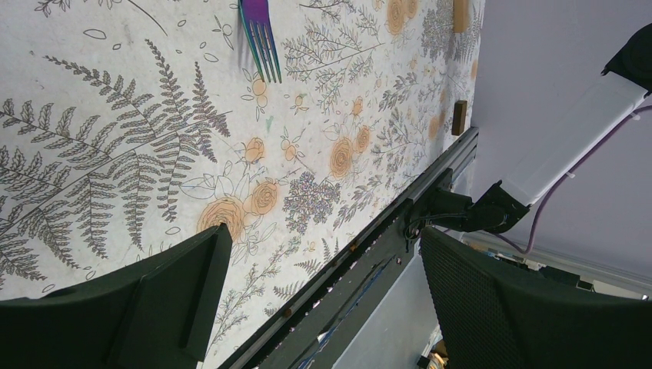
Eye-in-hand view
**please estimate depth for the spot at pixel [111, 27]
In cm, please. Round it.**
about 15 cm

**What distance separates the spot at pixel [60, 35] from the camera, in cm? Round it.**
about 14 cm

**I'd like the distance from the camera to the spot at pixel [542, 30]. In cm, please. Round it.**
about 64 cm

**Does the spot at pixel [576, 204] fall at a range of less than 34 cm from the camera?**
no

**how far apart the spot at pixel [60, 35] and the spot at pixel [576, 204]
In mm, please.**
about 926 mm

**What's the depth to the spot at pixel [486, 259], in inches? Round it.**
about 4 in

